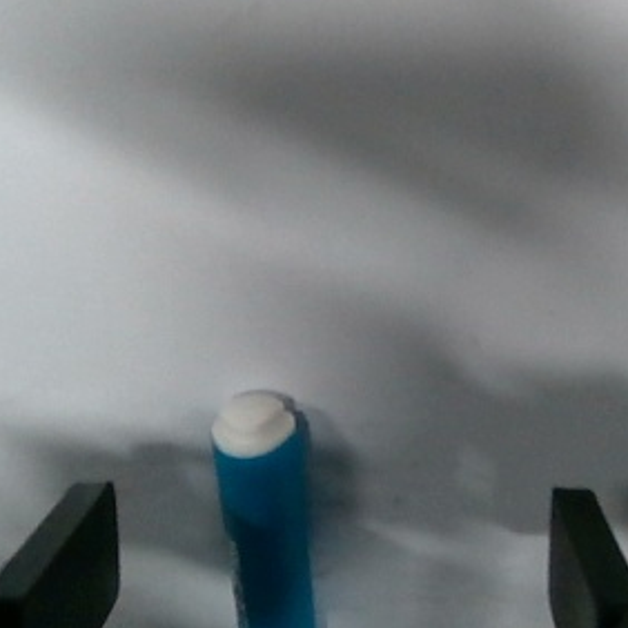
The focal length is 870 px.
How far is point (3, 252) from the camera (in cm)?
16.0
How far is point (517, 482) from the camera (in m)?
0.17
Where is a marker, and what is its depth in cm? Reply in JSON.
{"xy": [270, 562], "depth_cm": 16.0}
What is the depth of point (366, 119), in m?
0.15
